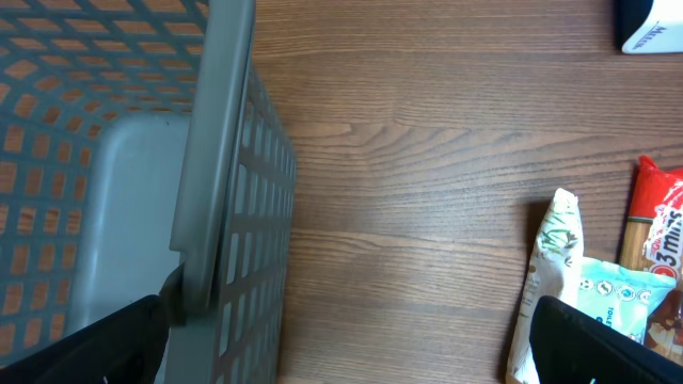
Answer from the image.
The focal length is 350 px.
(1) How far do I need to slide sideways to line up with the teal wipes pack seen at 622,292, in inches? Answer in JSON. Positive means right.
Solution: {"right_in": 10.1}
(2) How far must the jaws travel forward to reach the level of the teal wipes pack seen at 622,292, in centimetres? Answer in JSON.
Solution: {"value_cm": 17.1}
